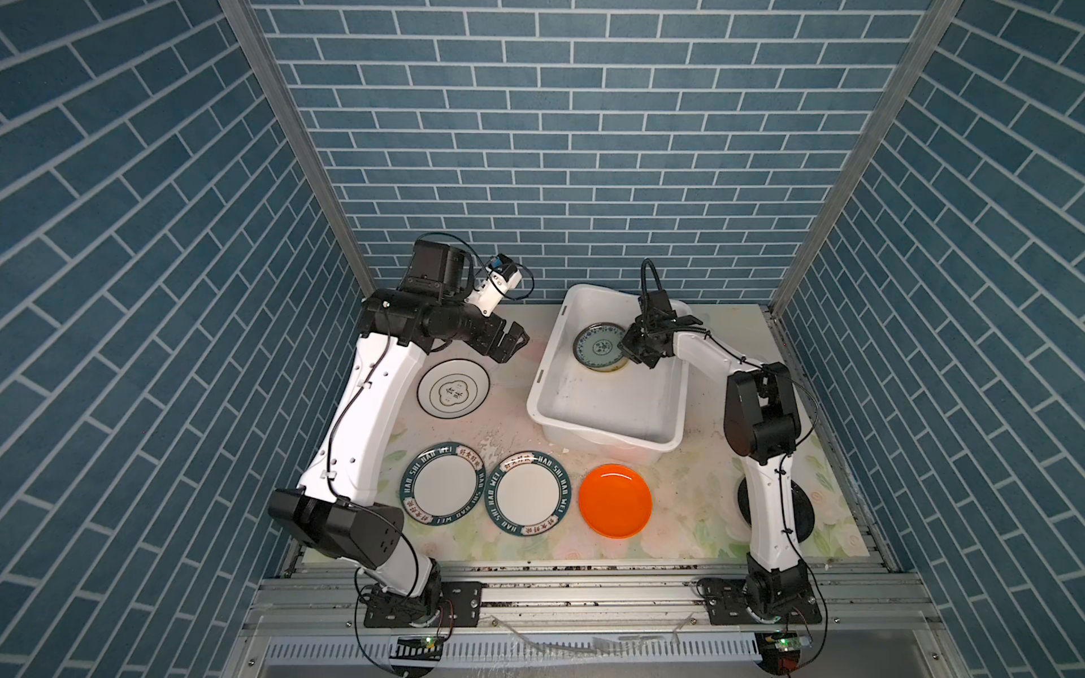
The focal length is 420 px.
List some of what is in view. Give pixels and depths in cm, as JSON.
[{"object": "white plate thin dark rim", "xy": [455, 387], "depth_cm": 104.8}, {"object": "aluminium base rail", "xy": [533, 614], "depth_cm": 74.2}, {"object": "orange plate", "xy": [615, 499], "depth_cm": 87.0}]
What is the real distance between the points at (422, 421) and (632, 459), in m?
0.502
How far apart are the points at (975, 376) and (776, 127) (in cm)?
59.3
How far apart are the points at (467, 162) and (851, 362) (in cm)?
98.9
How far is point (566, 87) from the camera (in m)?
0.814
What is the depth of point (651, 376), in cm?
105.8
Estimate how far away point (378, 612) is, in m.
0.738
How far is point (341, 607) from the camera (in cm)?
75.7
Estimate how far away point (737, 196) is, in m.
1.005
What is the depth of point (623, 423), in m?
0.991
